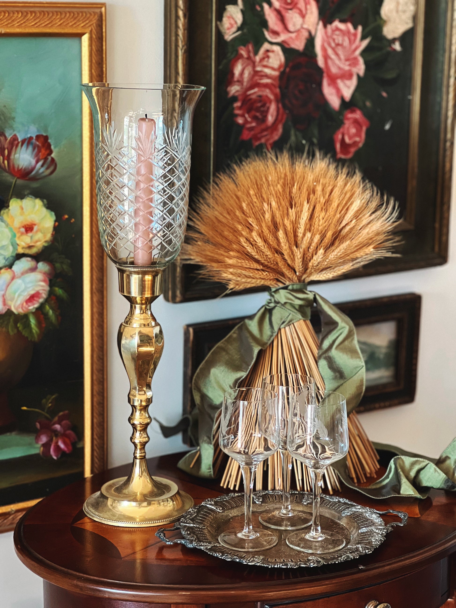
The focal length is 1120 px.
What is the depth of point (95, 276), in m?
1.52
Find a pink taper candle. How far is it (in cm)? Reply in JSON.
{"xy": [144, 192], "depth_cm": 132.2}
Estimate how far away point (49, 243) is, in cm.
147.4
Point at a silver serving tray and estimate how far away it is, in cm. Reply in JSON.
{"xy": [281, 556], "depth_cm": 126.0}
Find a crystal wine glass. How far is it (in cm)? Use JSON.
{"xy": [248, 451], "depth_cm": 128.7}
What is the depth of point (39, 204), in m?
1.45
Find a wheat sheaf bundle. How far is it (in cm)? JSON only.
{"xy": [291, 250], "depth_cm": 144.0}
